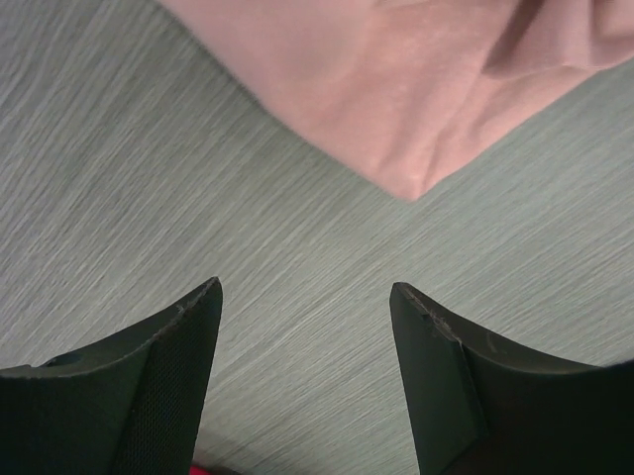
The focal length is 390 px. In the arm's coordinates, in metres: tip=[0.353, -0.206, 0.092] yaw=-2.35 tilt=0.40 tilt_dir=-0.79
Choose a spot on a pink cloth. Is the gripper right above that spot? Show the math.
Pink cloth: at (401, 88)
Spot straight below the gripper: (310, 209)
Offset right in the picture: about 0.044 m
Offset up in the picture: about 0.064 m
Picture right, in the arm's axes = (cos(yaw), sin(yaw)) = (cos(-2.35), sin(-2.35)) = (-0.703, -0.711)
Picture up, in the arm's axes = (-sin(yaw), cos(yaw)) = (0.711, -0.703)
Move = offset right * picture right + offset up * picture up = 0.044 * (-0.703, -0.711) + 0.064 * (0.711, -0.703) = (0.015, -0.076) m
Goal = tip + move = (0.353, -0.206) + (0.015, -0.076) = (0.368, -0.282) m
Length of the move = sqrt(0.015^2 + (-0.076)^2) = 0.077 m
Lined up (within 0.02 m)? 0.077 >= 0.02, so no
